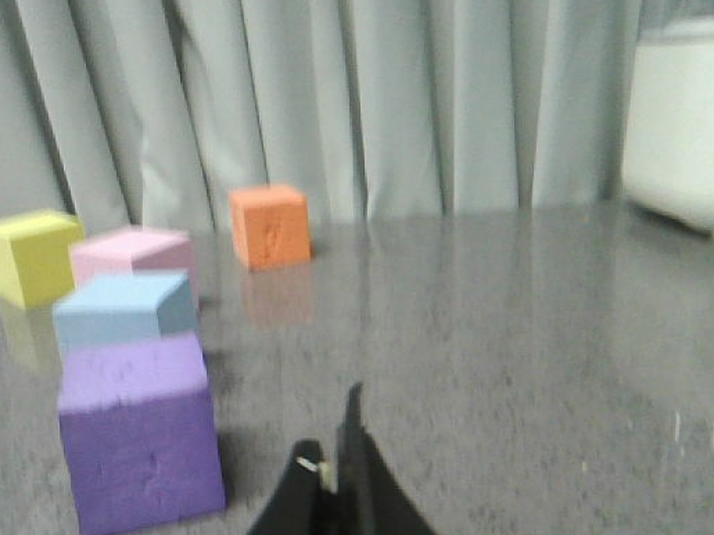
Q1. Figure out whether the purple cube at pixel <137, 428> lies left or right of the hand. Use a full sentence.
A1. Relative to the end effector, the purple cube at pixel <137, 428> falls on the left.

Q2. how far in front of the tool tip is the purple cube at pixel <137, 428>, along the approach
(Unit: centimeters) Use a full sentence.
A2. Along where the gripper points, the separation between its tips and the purple cube at pixel <137, 428> is 13.7 centimeters.

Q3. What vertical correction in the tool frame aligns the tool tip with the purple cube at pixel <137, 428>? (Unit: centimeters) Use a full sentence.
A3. For the arm to point straight at the purple cube at pixel <137, 428>, its up/down shift in the gripper frame is 7.1 centimeters down.

